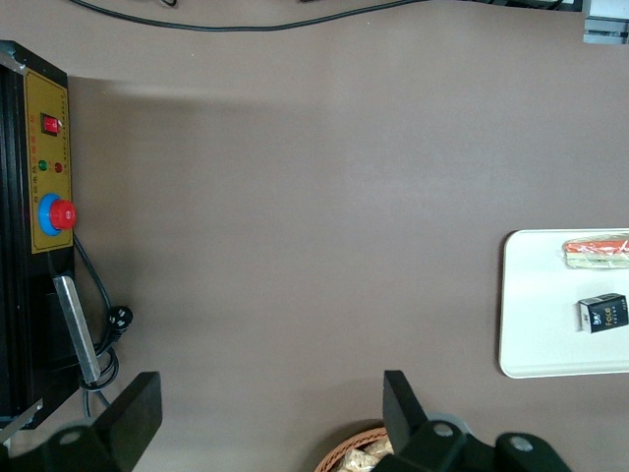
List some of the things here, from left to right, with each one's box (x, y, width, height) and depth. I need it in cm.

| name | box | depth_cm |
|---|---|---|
| black control box | [0, 41, 79, 387] | 45.7 |
| brown wicker basket | [314, 428, 73, 44] | 60.7 |
| wrapped snack | [365, 438, 28, 21] | 60.4 |
| white tray | [499, 228, 130, 151] | 65.6 |
| wrapped snack | [563, 233, 66, 35] | 63.0 |
| small black box | [579, 293, 50, 40] | 63.0 |

